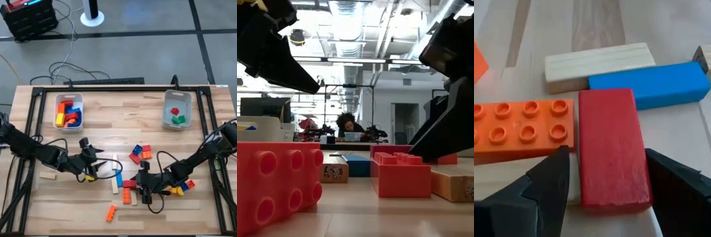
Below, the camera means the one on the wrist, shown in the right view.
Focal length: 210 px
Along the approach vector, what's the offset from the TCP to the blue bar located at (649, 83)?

4 cm.

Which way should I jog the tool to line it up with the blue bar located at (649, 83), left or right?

Right.

